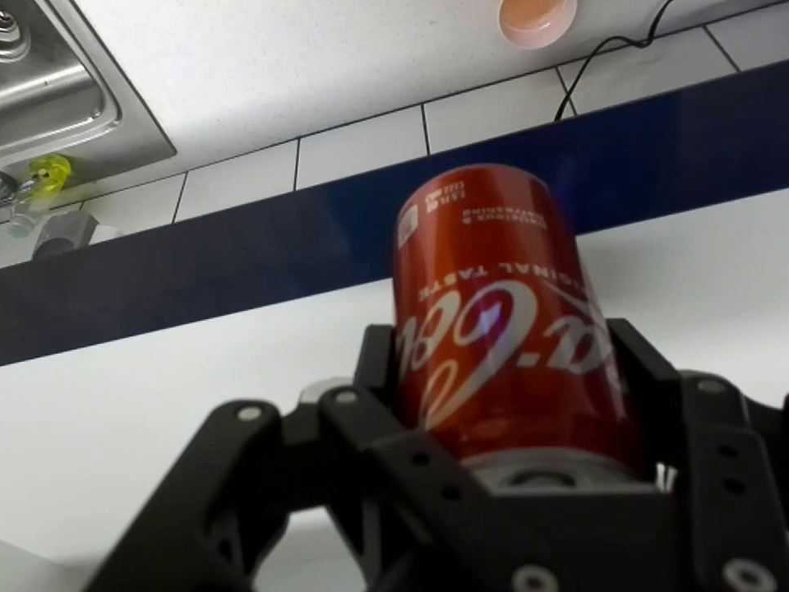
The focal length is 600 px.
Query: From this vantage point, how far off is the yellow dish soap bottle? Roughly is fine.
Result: Looks like 95 centimetres.
